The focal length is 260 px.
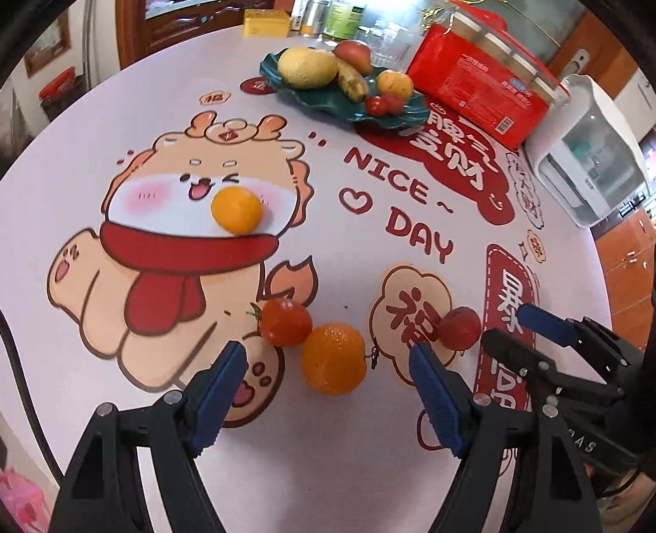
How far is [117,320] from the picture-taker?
0.127 m

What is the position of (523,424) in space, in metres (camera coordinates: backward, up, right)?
(-0.055, -0.050, 0.064)

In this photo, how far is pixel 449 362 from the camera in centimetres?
17.7

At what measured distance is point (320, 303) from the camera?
171mm

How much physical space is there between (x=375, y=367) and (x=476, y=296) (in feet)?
0.410

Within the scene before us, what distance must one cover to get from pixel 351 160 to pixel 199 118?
17.0 centimetres

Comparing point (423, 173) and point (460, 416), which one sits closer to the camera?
point (460, 416)

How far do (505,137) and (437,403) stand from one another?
56.2 cm

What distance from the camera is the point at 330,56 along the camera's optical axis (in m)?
0.243

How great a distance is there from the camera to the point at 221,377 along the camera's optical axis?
0.085m

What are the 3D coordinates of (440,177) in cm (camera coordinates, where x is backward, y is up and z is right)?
(-27.6, 10.7, 13.3)

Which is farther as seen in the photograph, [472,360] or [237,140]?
[237,140]

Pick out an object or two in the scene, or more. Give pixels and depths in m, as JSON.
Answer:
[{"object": "cartoon dragon", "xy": [186, 245], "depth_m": 0.163}, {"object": "orange", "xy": [333, 358], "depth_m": 0.123}]

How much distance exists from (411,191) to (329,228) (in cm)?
10.6

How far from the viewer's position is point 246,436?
123 mm

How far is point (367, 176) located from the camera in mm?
238

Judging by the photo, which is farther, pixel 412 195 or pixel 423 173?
pixel 423 173

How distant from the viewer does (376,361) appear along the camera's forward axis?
0.164 m
